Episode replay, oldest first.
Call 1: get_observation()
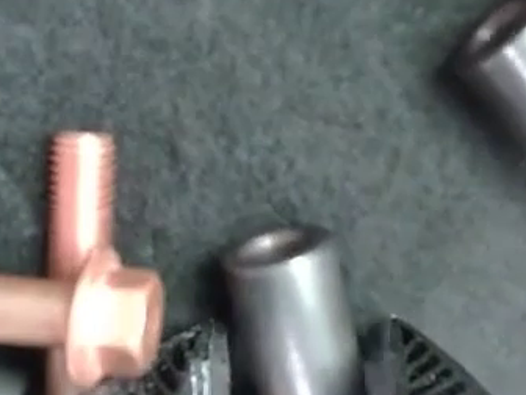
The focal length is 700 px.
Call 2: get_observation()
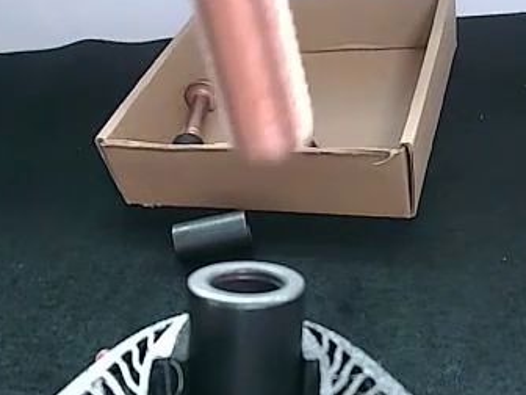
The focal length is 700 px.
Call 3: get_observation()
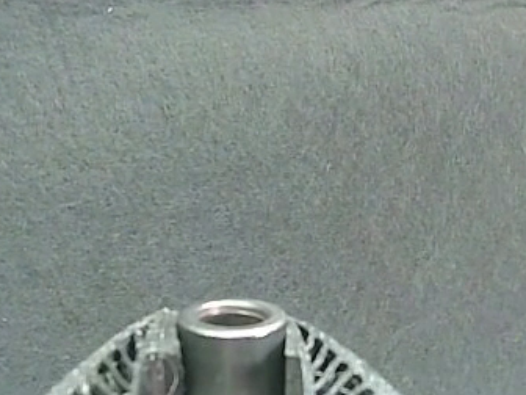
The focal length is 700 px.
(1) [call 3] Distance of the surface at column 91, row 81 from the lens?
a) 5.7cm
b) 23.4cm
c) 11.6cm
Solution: b) 23.4cm
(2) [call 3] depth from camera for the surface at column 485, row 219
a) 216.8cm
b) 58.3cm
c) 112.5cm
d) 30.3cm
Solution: d) 30.3cm
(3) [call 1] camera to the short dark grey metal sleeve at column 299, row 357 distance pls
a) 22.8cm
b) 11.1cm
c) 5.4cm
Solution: b) 11.1cm
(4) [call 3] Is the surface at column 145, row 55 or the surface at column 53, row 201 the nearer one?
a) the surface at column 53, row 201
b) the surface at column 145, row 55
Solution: a) the surface at column 53, row 201
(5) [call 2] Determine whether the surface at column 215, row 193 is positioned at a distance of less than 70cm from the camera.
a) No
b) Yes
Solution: b) Yes
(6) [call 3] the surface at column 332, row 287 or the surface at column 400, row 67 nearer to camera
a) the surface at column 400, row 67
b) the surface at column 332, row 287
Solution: b) the surface at column 332, row 287
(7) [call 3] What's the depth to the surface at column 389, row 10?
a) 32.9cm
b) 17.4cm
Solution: a) 32.9cm
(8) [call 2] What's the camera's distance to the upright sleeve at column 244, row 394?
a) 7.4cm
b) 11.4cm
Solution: b) 11.4cm
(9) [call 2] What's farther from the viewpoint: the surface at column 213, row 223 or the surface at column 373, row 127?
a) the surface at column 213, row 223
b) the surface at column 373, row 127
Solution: b) the surface at column 373, row 127
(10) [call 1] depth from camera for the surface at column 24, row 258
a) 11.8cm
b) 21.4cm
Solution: a) 11.8cm
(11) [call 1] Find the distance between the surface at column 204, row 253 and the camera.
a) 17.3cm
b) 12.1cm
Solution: b) 12.1cm
